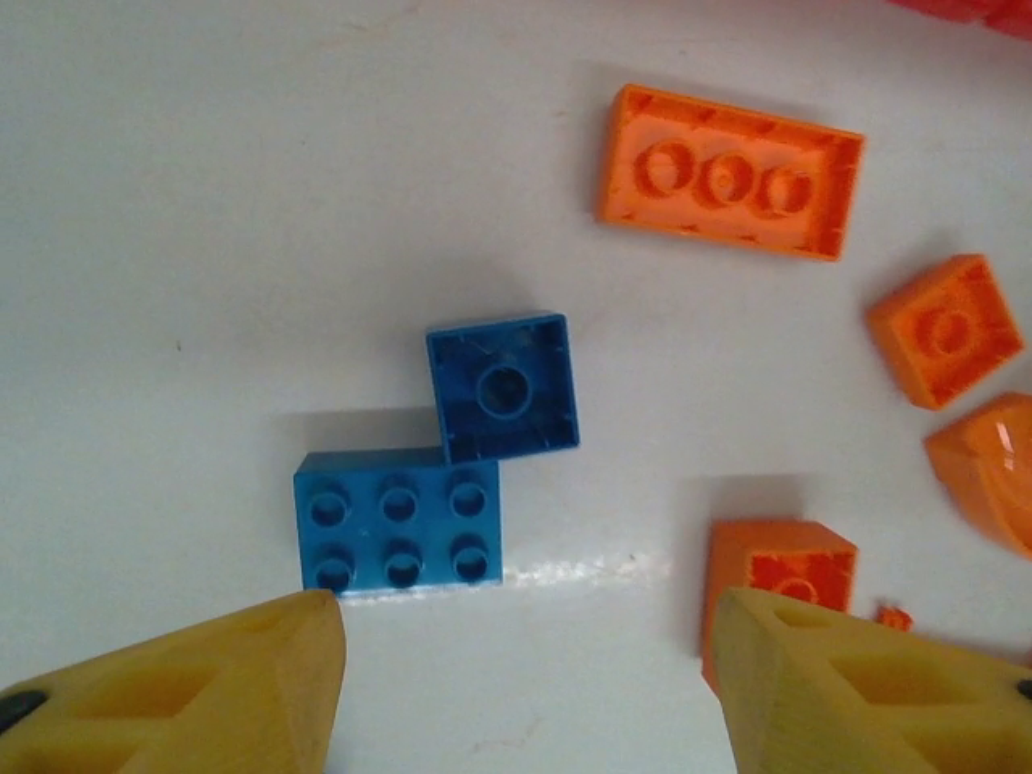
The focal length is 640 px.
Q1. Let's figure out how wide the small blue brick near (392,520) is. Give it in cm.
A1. I'd put it at 3.3 cm.

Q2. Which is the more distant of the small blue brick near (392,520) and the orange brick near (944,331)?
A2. I'd go with the orange brick.

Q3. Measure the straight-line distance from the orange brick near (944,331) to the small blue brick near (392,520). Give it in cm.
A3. Just about 15.9 cm.

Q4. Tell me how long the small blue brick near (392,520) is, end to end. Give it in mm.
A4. I'd say 47 mm.

